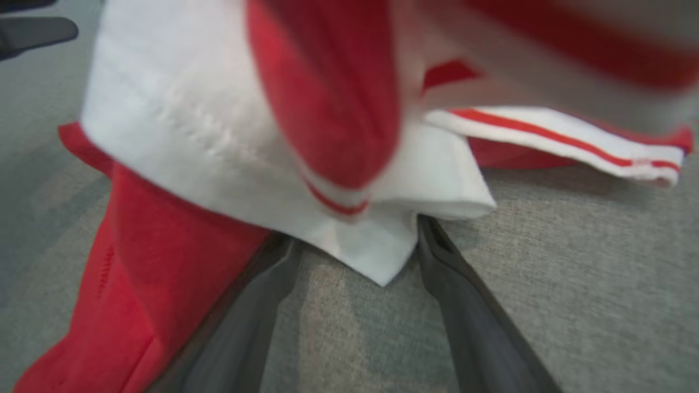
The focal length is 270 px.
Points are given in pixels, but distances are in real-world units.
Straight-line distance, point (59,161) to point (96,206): 6 centimetres.
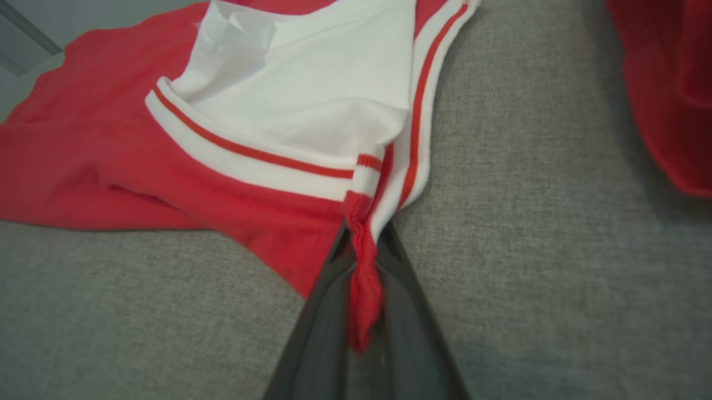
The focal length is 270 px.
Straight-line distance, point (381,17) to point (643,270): 15 centimetres.
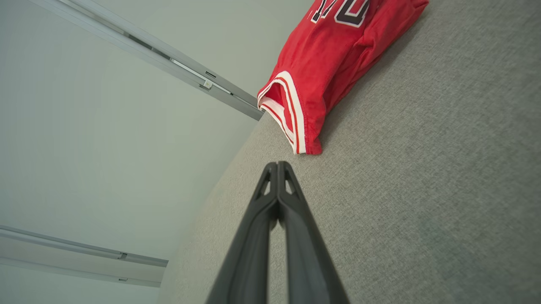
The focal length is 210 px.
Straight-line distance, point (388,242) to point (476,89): 12 centimetres.
